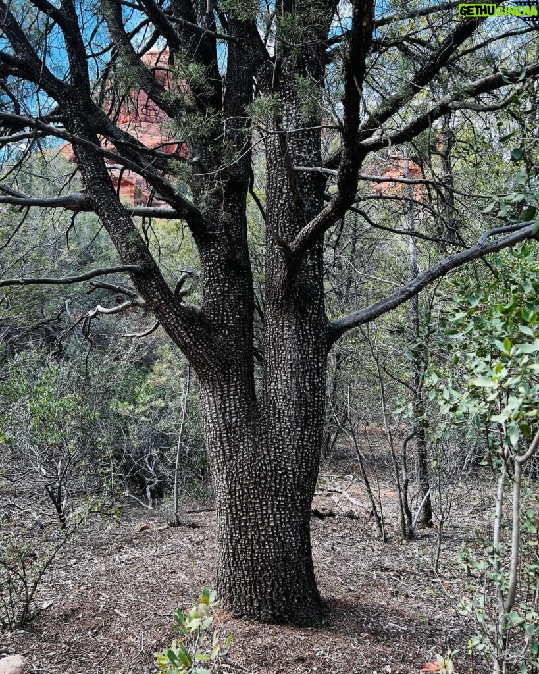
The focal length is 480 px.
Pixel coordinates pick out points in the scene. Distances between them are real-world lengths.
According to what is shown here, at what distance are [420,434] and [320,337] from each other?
2.94 meters

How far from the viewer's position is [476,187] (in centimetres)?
502

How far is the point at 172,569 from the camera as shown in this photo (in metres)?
4.10

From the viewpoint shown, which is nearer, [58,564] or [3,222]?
[58,564]

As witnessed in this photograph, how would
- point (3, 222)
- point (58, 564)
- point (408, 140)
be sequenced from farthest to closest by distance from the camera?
point (3, 222)
point (58, 564)
point (408, 140)

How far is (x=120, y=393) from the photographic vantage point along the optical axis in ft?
24.5

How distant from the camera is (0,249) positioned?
3.38 m

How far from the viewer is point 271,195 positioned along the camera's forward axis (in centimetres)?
316

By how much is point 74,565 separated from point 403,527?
3408mm

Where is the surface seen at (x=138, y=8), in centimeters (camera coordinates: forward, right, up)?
(346, -94, 235)

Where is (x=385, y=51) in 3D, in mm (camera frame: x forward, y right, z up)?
(2447, 586, 1447)

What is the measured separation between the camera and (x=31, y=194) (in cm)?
846

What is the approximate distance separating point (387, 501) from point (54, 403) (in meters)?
5.10

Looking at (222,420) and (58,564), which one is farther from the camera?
(58,564)

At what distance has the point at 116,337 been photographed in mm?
9062

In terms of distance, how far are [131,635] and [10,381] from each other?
3.90 m

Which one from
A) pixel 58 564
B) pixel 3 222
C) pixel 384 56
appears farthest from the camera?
pixel 3 222

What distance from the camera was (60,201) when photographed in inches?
118

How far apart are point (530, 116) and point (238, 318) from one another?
190 cm

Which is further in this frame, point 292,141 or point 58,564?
point 58,564

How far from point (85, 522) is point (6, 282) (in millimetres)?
2558

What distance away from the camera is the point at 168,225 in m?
9.03

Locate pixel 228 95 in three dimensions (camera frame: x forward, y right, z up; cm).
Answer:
(344, -29, 172)
